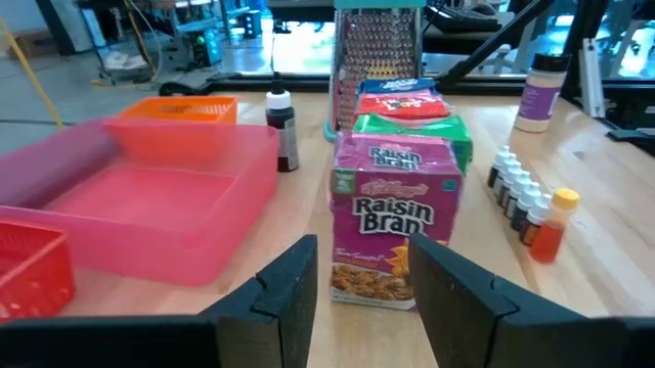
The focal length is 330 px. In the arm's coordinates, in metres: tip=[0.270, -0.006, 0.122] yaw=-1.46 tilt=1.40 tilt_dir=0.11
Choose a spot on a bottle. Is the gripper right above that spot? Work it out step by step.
Bottle: pixel (280, 113)
Going straight down, the gripper lands: below the picture
Offset right in the picture ≈ -0.068 m
Offset up in the picture ≈ 0.282 m
Picture right, in the arm's axes = (cos(yaw), sin(yaw)) = (cos(-1.46), sin(-1.46)) = (0.111, -0.994)
Picture up, in the arm's axes = (-sin(yaw), cos(yaw)) = (0.994, 0.111)
Move = offset right × picture right + offset up × picture up = -0.068 × (0.111, -0.994) + 0.282 × (0.994, 0.111) = (0.273, 0.099) m
New position = tip + move = (0.270, -0.006) + (0.273, 0.099) = (0.543, 0.093) m
Length of the move = √(0.273² + 0.099²) = 0.290 m
Lined up (within 0.02 m)? 0.290 ≥ 0.02, so no
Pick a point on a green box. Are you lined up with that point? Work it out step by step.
Green box: pixel (446, 128)
Going straight down, the gripper lands: below the picture
Offset right in the picture ≈ 0.067 m
Offset up in the picture ≈ 0.124 m
Picture right, in the arm's axes = (cos(yaw), sin(yaw)) = (cos(-1.46), sin(-1.46)) = (0.111, -0.994)
Picture up, in the arm's axes = (-sin(yaw), cos(yaw)) = (0.994, 0.111)
Move = offset right × picture right + offset up × picture up = 0.067 × (0.111, -0.994) + 0.124 × (0.994, 0.111) = (0.131, -0.053) m
New position = tip + move = (0.270, -0.006) + (0.131, -0.053) = (0.401, -0.059) m
Length of the move = √(0.131² + (-0.053)²) = 0.141 m
Lined up (within 0.02 m)? 0.141 ≥ 0.02, so no
